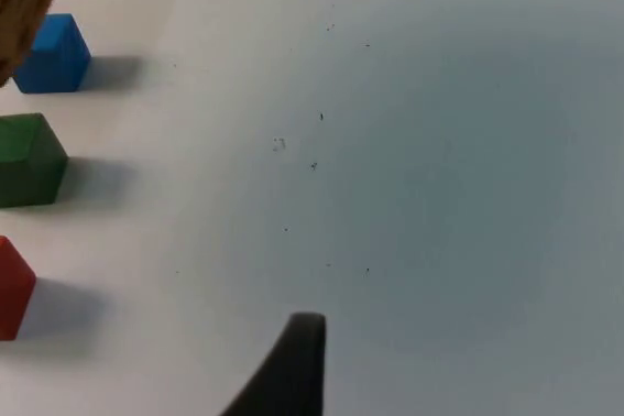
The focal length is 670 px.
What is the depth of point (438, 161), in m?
0.522
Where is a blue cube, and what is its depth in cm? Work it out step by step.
Pixel: (51, 55)
Endpoints: (39, 93), (77, 25)
Span in the image = sqrt((77 - 39)**2 + (93 - 25)**2) = 78 px
Physical span ~ 6.8 cm
Distance = focal length * physical span / span in the image = 670 * 6.8 / 78 = 58.4 cm
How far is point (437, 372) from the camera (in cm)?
40.9
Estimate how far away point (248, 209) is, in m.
0.502
